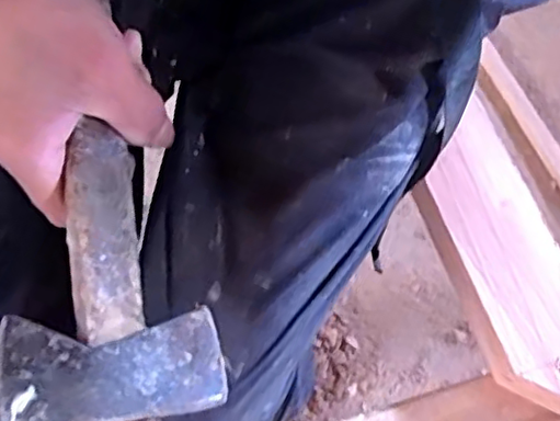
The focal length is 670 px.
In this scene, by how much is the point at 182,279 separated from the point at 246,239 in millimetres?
42

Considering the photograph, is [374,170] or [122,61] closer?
[122,61]

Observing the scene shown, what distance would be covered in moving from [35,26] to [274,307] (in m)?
0.188

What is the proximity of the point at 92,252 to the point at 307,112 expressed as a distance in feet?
0.453

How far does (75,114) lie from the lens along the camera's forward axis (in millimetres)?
309

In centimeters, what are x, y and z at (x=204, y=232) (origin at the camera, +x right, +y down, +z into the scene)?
(-4.2, 1.2, 37.8)

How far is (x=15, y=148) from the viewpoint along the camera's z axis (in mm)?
293

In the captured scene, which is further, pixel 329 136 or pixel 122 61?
pixel 329 136

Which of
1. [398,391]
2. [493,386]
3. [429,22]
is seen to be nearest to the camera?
[429,22]

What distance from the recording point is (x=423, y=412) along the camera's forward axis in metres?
0.408

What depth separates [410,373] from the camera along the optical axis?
897mm

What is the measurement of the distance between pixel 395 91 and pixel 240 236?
0.116 m

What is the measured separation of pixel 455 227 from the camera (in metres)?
0.420

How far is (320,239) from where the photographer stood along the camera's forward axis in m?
0.376

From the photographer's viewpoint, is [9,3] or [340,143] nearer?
[9,3]

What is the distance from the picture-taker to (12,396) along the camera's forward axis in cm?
27.9

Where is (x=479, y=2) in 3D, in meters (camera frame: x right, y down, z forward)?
(0.112, -0.117, 0.371)

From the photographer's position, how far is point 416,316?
92.5 centimetres

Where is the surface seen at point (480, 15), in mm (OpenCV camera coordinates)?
(113, -110, 374)

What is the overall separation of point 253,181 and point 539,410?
0.221m

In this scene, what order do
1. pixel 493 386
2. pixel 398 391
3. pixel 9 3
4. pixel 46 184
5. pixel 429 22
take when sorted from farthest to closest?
pixel 398 391 → pixel 493 386 → pixel 429 22 → pixel 46 184 → pixel 9 3

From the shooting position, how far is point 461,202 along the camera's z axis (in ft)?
1.394

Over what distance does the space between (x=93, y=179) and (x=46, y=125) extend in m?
0.032
